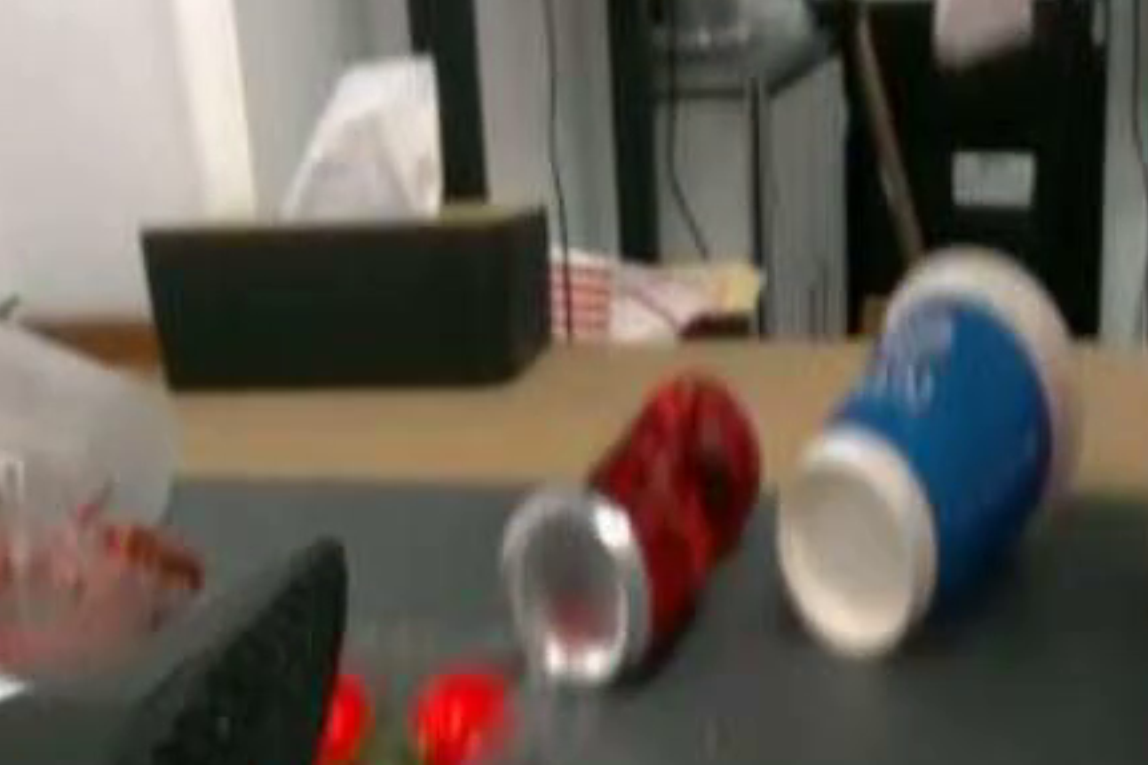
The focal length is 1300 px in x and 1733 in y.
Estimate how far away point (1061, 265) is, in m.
2.756
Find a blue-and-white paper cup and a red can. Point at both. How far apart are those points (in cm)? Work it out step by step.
Blue-and-white paper cup: pixel (922, 481), depth ≈ 45.1 cm
Red can: pixel (613, 555), depth ≈ 43.1 cm
Gap across the image ≈ 10.7 cm
Depth gap = 45.1 - 43.1 = 2.0 cm
Distance = √(gap across the image² + depth gap²) = √(10.7² + 2.0²) = 10.9 cm
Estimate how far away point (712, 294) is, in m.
1.397
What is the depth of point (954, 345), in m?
0.487
